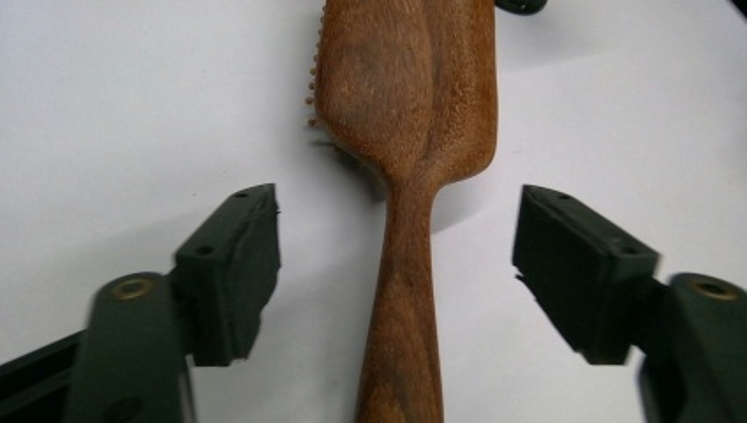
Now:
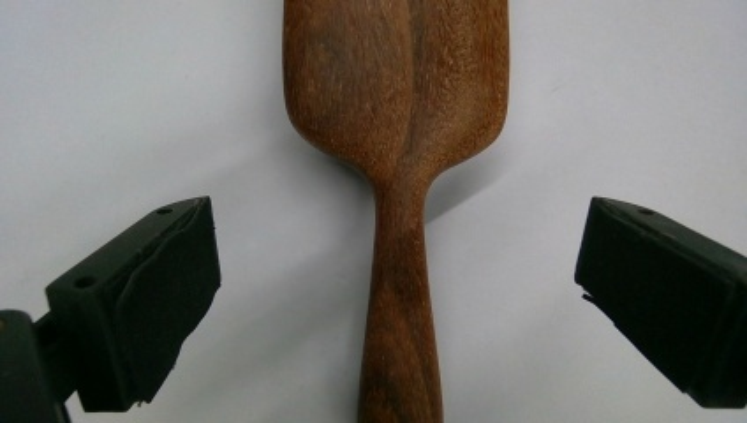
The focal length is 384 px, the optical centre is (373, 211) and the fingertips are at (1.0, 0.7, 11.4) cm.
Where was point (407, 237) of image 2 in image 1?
[419, 233]
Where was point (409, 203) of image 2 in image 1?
[422, 202]
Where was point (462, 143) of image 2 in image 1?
[466, 160]
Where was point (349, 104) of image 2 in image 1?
[378, 108]
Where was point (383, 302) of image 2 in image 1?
[393, 293]
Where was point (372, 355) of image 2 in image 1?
[380, 347]
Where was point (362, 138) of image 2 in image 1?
[386, 137]
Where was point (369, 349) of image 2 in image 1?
[376, 342]
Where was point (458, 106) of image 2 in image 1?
[465, 129]
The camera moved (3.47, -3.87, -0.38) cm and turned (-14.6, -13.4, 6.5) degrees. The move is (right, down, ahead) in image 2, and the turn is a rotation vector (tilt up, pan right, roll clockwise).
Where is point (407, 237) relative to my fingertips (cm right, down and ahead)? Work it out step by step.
In image 1: (419, 233)
Lens distortion: small
Corrected for the turn = (419, 233) rotated by (14.6, 13.4, -6.5) degrees = (513, 121)
Parallax in y = 121 - 237 = -116 px
Pixels from centre = 121 - 211 = -90 px
Depth = (focal length * move down - pixels from centre * move ahead) / parallax = (384 * (-3.87) - (-90) * (-0.38)) / (-116) = (-1486.08 - 34.2) / (-116) = -1520.28 / (-116) = 13.1 cm
Right of the camera = (x - centre x) * depth / focal length = (407 - 373) * 13.1 / 384 = 1.2 cm
Down from the camera = (y - centre y) * depth / focal length = (237 - 211) * 13.1 / 384 = 0.9 cm
Offset = (right, down, depth) - fingertips = (1.2, 0.9, 13.1) - (1.0, 0.7, 11.4) = (0.2, 0.2, 1.7) cm
Between the fingers? no
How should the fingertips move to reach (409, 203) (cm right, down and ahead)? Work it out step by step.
In image 1: (422, 202)
Lens distortion: small
Corrected for the turn = (422, 202) rotated by (14.6, 13.4, -6.5) degrees = (515, 86)
Parallax in y = 86 - 203 = -117 px
Pixels from centre = 86 - 211 = -125 px
Depth = (focal length * move down - pixels from centre * move ahead) / parallax = (384 * (-3.87) - (-125) * (-0.38)) / (-117) = (-1486.08 - 47.5) / (-117) = -1533.58 / (-117) = 13.1 cm
Right of the camera = (x - centre x) * depth / focal length = (409 - 373) * 13.1 / 384 = 1.2 cm
Down from the camera = (y - centre y) * depth / focal length = (203 - 211) * 13.1 / 384 = -0.3 cm
Offset = (right, down, depth) - fingertips = (1.2, -0.3, 13.1) - (1.0, 0.7, 11.4) = (0.2, -1.0, 1.7) cm
Between the fingers? no
